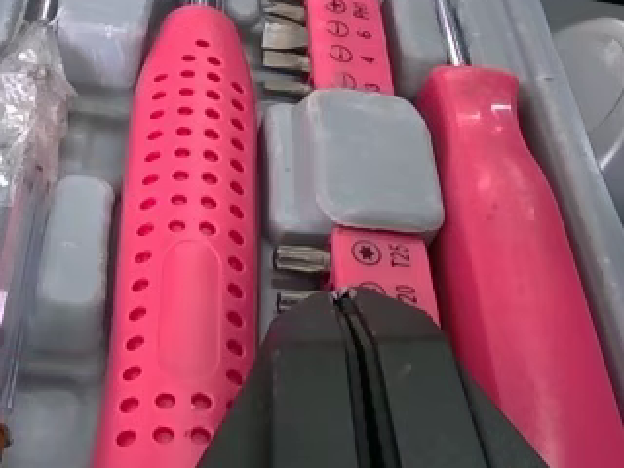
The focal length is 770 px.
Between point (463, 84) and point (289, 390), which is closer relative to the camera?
point (289, 390)

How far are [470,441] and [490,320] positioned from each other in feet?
0.166

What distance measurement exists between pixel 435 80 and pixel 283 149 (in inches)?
1.51

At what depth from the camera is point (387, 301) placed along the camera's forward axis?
3.65 inches

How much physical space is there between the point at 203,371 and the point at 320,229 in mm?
33

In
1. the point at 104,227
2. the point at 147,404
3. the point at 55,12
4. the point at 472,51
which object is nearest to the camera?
the point at 147,404

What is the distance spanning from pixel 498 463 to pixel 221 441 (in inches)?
0.98

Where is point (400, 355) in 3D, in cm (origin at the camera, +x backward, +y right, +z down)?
(-7.3, 0.8, 1.2)

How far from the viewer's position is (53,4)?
0.458ft

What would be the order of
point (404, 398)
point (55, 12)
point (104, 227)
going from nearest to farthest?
point (404, 398) → point (104, 227) → point (55, 12)

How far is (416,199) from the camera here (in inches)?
4.97

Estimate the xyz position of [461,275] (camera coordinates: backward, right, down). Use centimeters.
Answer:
(-12.1, 2.3, 0.7)

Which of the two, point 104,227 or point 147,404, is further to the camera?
point 104,227

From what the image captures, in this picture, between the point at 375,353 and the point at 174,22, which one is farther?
the point at 174,22

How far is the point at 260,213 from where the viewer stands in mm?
124

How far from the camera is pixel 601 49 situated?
13.07 inches

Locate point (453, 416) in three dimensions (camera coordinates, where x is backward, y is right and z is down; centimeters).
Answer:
(-6.7, 1.2, 1.6)

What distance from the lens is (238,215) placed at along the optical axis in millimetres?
117

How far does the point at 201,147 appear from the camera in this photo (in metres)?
0.120

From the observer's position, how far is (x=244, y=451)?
0.066 meters

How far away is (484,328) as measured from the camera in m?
0.113

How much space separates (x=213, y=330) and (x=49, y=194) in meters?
0.037
